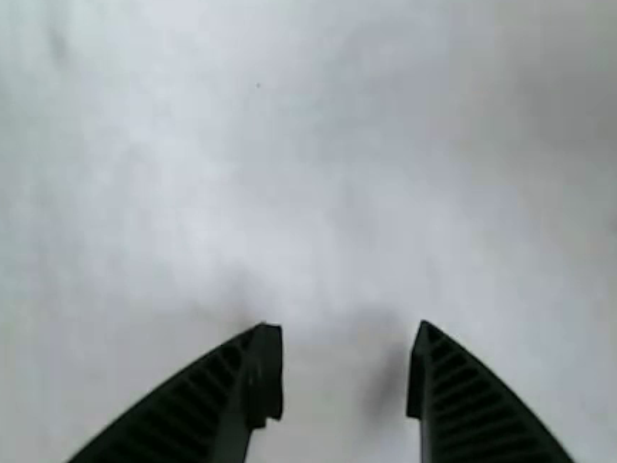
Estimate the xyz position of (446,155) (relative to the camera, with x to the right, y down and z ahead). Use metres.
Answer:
(0.028, -0.015, 0.132)

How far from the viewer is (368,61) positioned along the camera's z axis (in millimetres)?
137

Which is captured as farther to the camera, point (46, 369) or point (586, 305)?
point (46, 369)

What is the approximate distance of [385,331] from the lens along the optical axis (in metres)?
0.13

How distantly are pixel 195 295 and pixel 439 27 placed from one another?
0.08 meters

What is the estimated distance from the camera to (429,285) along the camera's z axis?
0.13 metres

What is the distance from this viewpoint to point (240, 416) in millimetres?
110

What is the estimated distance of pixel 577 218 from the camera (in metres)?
0.13

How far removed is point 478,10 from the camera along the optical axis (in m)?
0.13

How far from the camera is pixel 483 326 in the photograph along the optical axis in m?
0.13

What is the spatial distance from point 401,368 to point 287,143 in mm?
54

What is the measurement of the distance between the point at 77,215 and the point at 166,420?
66 millimetres

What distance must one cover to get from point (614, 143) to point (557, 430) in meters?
0.06

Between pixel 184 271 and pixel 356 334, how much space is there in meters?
0.04

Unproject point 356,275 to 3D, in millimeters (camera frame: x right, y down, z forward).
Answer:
(10, 9, 135)

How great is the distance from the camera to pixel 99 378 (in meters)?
0.15

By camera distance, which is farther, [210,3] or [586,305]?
[210,3]

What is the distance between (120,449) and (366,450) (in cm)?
5.7

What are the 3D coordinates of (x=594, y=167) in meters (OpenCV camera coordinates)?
(0.056, -0.012, 0.126)

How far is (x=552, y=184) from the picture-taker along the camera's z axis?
0.13 meters
